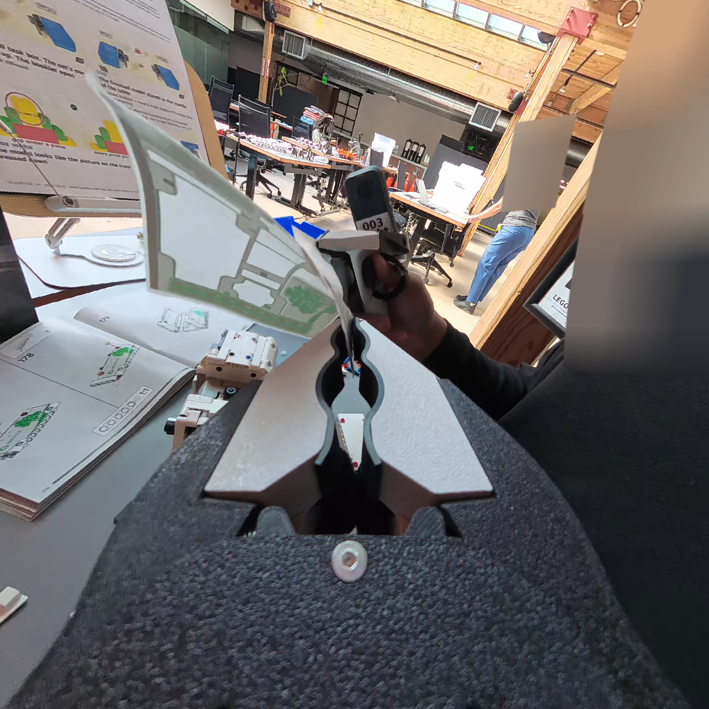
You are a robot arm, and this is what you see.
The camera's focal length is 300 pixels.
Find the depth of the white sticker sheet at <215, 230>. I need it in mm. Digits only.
90
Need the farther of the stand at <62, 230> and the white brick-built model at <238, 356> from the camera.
stand
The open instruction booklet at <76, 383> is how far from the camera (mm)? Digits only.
314
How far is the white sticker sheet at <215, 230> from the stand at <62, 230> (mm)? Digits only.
533
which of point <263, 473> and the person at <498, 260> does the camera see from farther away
person at <498, 260>
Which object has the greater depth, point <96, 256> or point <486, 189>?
point <486, 189>
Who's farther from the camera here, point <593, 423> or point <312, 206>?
point <312, 206>
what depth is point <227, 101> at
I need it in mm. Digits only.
4430
